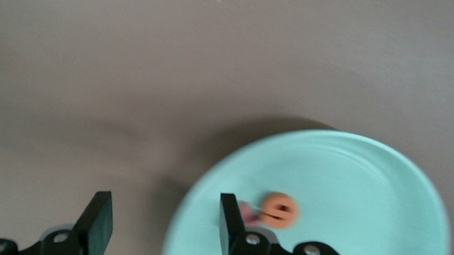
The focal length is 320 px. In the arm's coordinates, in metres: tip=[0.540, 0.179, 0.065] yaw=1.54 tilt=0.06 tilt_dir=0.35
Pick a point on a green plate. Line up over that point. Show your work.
Green plate: pixel (354, 201)
Going straight down, the gripper lands at: (170, 158)
Offset right in the picture ≈ 0.134 m
Offset up in the picture ≈ -0.034 m
Picture right, in the arm's axes = (cos(yaw), sin(yaw)) = (cos(1.54), sin(1.54)) = (0.031, 1.000)
Picture up, in the arm's axes = (-sin(yaw), cos(yaw)) = (-1.000, 0.031)
Move = offset right × picture right + offset up × picture up = 0.134 × (0.031, 1.000) + (-0.034) × (-1.000, 0.031) = (0.038, 0.133) m
Target = tip + move = (0.540, 0.179) + (0.038, 0.133) = (0.578, 0.312) m
Length of the move = √(0.038² + 0.133²) = 0.138 m
Lined up already (within 0.02 m)? 0.138 ≥ 0.02, so no
